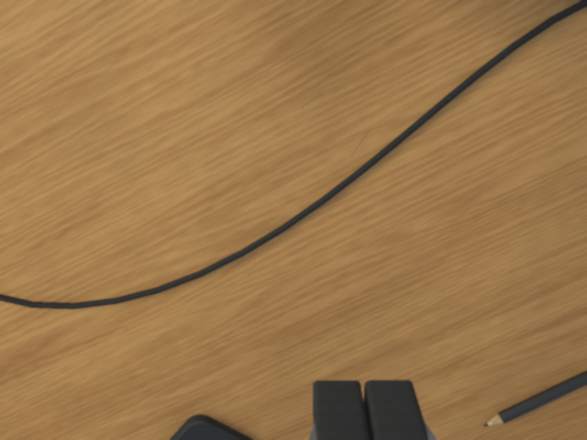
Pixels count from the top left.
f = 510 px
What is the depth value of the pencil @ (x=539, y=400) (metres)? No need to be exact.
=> About 0.31m from the camera.
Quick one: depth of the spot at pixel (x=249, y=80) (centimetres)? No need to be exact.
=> Depth: 23cm.
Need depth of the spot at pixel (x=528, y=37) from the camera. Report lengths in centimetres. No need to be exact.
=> About 22cm.
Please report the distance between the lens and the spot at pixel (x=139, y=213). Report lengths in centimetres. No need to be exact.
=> It's about 26cm away.
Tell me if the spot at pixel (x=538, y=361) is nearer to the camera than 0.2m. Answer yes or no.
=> No.
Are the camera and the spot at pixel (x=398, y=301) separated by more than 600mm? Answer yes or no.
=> No.
